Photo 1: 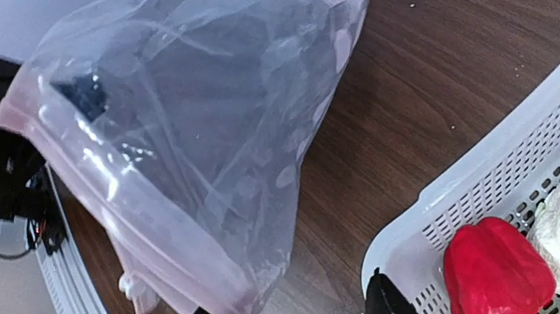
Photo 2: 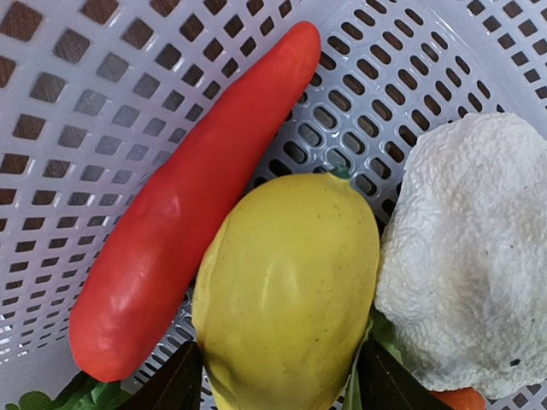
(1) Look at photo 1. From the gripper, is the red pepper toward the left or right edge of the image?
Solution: right
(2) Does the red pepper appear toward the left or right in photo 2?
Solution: left
